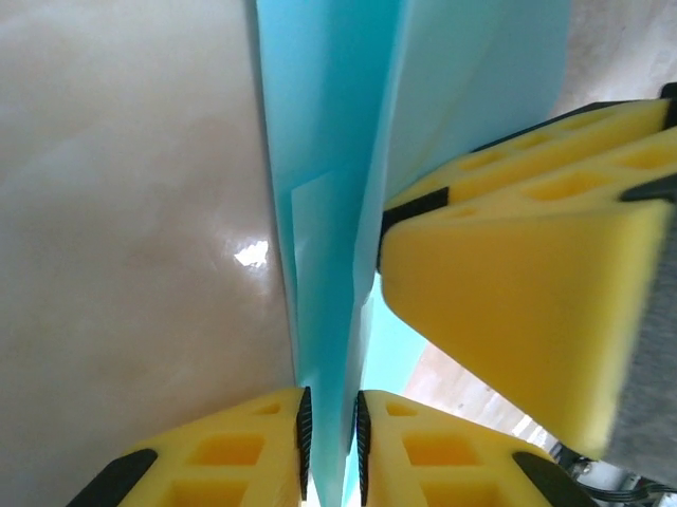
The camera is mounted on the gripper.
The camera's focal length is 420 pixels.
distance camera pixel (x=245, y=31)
around 0.066 meters
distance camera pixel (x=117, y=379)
around 0.070 meters
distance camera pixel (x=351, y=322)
around 0.101 meters
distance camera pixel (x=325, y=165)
around 0.084 meters
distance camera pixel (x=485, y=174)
around 0.085 meters
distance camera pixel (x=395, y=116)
around 0.094 meters
